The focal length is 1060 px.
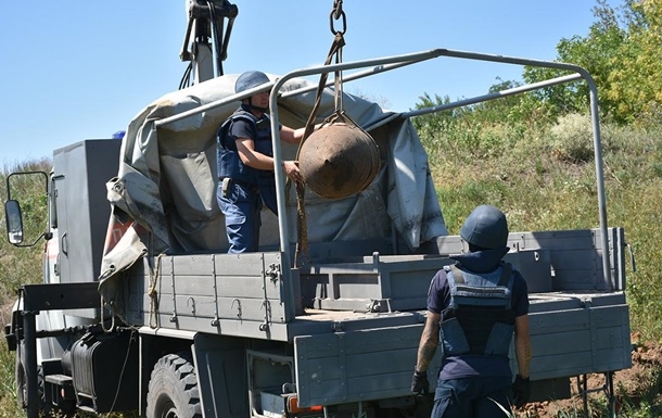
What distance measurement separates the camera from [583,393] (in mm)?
6641

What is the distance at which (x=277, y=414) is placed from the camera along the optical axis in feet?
20.3

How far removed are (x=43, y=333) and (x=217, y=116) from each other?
7.85 feet

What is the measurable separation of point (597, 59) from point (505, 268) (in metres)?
23.4

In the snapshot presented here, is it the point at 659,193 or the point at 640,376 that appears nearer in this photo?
the point at 640,376

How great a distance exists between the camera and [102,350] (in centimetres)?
819

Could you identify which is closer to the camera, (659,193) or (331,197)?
(331,197)

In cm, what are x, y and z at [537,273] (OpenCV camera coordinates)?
(140, 43, 720)

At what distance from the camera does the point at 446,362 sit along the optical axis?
551 cm

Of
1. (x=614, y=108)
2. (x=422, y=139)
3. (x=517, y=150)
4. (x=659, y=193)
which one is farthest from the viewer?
(x=614, y=108)

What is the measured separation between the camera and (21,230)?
9.39 m

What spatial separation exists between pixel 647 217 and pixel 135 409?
707cm

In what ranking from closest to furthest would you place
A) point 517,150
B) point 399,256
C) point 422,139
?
1. point 399,256
2. point 517,150
3. point 422,139

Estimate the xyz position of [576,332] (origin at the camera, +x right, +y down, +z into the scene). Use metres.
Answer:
(1.50, 0.76, 6.48)

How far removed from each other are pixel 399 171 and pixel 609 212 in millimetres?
5793

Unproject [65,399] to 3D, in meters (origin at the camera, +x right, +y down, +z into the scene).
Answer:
(-2.28, 1.63, 9.12)

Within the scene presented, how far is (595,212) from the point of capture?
1387 cm

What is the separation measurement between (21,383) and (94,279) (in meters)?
1.71

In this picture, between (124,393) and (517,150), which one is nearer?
(124,393)

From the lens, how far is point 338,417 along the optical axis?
585 centimetres

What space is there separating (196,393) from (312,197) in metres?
2.50

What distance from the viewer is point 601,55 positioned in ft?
92.4

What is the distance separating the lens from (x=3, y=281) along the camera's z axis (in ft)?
58.4
